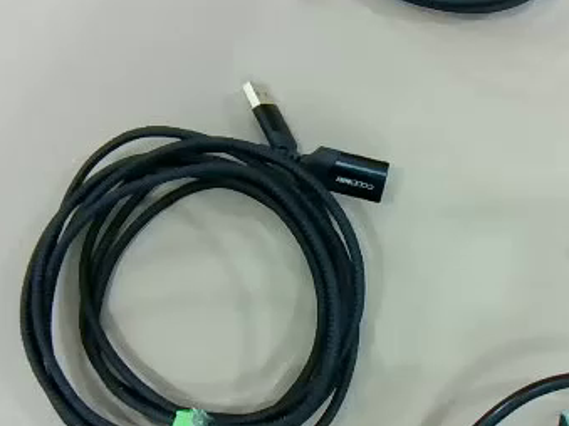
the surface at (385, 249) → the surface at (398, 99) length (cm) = 6.9
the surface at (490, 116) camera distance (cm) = 27.2
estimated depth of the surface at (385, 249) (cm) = 25.7
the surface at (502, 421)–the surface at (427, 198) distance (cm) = 10.5
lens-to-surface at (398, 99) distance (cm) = 27.1
